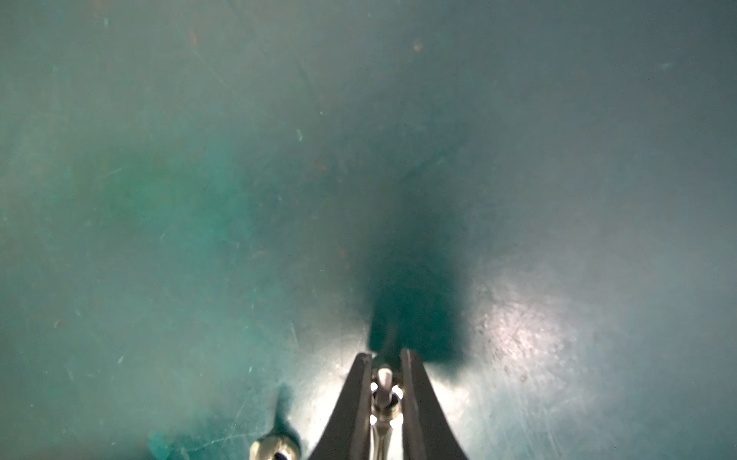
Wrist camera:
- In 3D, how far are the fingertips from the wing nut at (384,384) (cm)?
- 0.4 cm.
